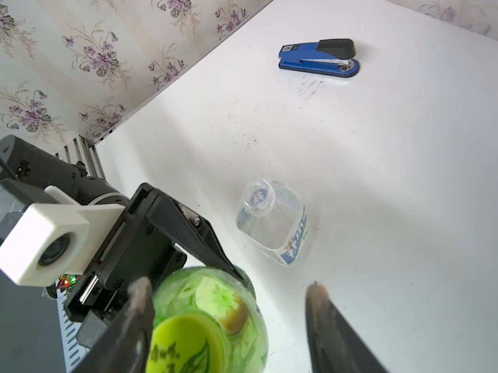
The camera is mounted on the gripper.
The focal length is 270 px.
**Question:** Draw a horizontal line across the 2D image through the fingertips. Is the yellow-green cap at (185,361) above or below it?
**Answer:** below

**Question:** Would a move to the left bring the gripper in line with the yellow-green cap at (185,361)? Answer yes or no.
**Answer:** yes

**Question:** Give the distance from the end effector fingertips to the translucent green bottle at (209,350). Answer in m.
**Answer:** approx. 0.018 m

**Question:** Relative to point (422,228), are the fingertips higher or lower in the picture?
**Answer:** lower

